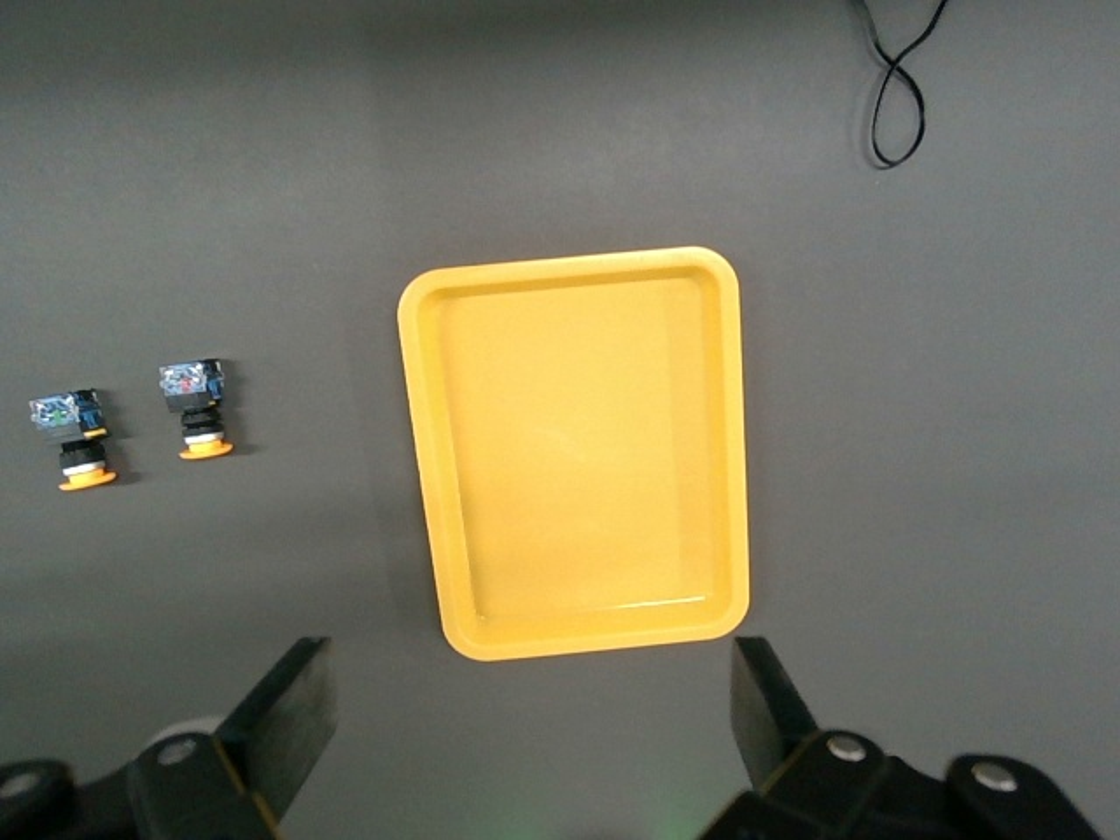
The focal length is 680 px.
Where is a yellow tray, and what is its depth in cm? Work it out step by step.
Position in the image: (578, 380)
Endpoints: (564, 258), (599, 648)
Span in pixels = √((599 − 564)² + (648 − 258)²) = 392 px
Real span ≈ 33.4 cm
Distance from the camera = focal length × real span ÷ span in pixels = 680 × 33.4 ÷ 392 = 57.9 cm
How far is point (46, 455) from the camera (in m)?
0.571
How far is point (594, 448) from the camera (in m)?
0.579
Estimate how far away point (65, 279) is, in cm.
54.0
